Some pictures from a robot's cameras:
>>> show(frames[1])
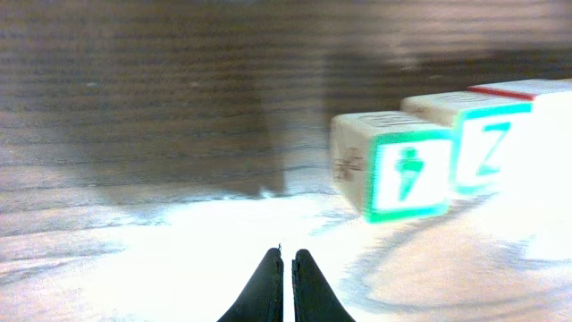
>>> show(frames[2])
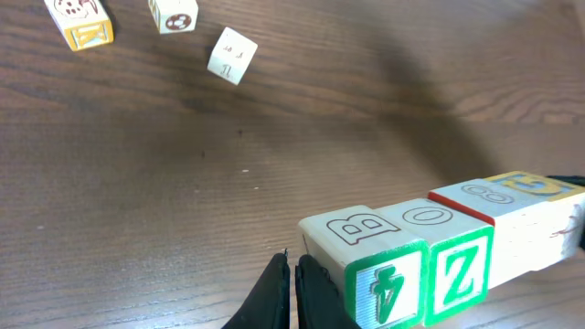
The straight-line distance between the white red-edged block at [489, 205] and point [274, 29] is 26.4 centimeters.
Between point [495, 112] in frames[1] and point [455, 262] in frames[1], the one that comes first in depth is point [495, 112] in frames[1].
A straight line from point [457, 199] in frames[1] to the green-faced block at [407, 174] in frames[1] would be 6.9 centimeters long.
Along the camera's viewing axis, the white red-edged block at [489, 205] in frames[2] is 10.9 centimeters out.
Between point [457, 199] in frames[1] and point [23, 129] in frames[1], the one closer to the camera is point [23, 129] in frames[1].
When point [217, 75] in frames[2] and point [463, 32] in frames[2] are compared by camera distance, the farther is point [463, 32] in frames[2].
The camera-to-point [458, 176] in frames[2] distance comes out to 37.6 centimeters.
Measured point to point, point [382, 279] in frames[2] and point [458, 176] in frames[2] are 34.8 centimeters apart.
